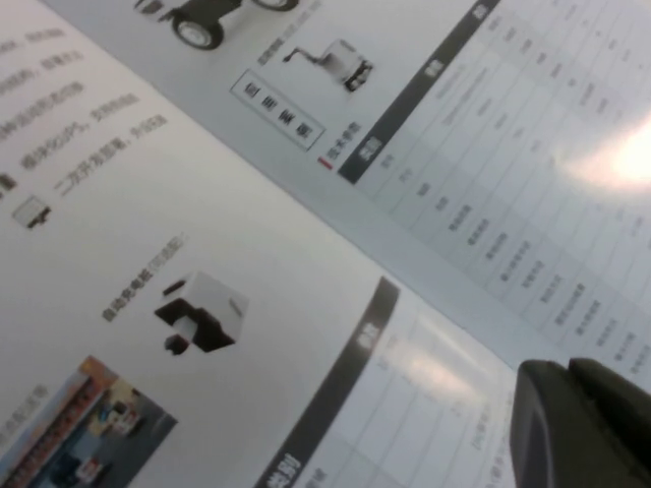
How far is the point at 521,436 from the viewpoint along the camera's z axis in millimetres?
110

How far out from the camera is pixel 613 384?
0.099 m

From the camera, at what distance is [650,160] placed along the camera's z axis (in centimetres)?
27.5

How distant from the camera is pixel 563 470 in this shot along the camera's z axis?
76mm

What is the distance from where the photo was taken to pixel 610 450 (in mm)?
80

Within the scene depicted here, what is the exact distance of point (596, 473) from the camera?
0.075 metres

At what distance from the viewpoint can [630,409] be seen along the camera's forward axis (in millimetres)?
91

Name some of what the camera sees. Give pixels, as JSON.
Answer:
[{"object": "page", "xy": [306, 254]}]

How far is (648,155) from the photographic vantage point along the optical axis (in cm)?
27.6
